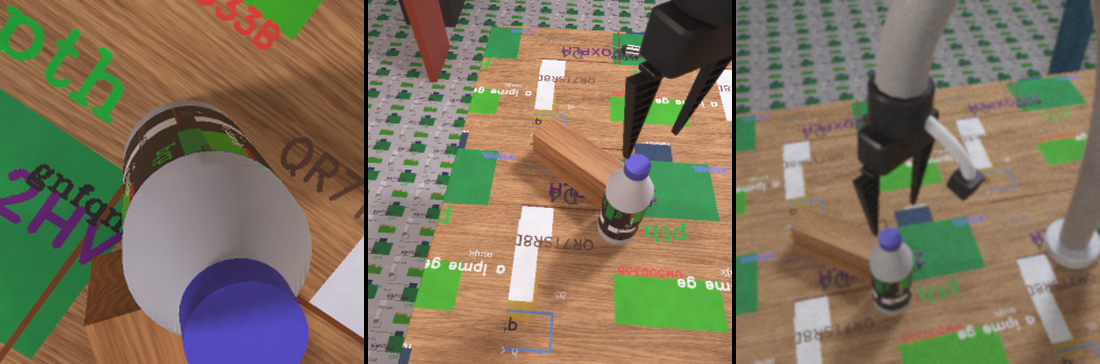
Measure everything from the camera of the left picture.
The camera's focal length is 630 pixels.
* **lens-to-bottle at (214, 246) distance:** 0.17 m.
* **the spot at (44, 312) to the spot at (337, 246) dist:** 0.15 m.
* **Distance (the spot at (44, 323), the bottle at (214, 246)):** 0.18 m.
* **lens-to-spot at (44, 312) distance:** 0.32 m.
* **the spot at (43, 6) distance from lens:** 0.27 m.
